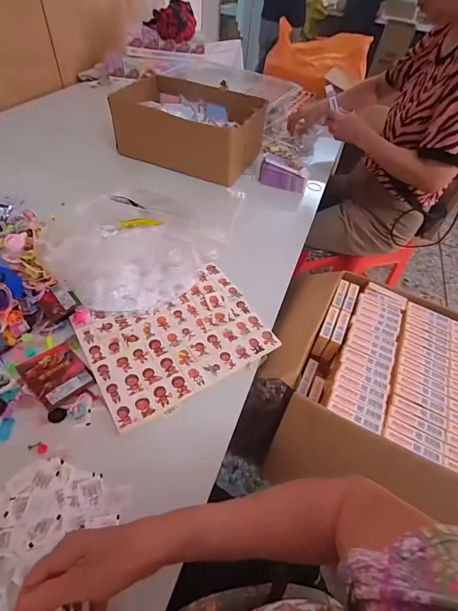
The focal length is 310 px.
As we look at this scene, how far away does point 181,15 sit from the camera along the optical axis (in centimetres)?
121.9

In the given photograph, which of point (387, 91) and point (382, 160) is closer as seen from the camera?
point (382, 160)

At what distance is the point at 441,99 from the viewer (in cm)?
70.9

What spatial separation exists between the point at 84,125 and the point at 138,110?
536mm

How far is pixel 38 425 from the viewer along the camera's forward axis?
1.409 feet

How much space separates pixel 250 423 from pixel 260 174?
874 mm

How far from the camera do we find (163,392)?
18.84 inches

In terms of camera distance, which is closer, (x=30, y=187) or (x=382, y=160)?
(x=382, y=160)

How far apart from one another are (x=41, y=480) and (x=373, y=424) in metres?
0.486

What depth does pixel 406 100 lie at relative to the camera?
87.8 centimetres

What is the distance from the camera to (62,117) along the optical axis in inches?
46.58

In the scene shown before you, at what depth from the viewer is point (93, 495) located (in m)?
0.390

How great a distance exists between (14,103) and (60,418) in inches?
48.54

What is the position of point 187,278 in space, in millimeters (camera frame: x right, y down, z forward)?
(-81, -53, 611)

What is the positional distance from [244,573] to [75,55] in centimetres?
172.0

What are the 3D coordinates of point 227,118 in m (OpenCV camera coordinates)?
(-0.006, -0.593, 0.982)

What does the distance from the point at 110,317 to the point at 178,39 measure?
1317 mm

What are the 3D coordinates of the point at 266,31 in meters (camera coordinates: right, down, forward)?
(0.244, -1.795, 2.028)

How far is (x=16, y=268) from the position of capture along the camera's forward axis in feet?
1.744

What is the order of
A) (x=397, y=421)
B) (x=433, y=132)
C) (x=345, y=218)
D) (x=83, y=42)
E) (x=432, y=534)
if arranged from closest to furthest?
(x=432, y=534) < (x=397, y=421) < (x=433, y=132) < (x=345, y=218) < (x=83, y=42)

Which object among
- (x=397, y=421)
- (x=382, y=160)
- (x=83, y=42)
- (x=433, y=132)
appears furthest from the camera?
(x=83, y=42)

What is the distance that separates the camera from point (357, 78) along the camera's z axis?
146.8cm

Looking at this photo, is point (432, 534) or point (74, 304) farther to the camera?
point (74, 304)
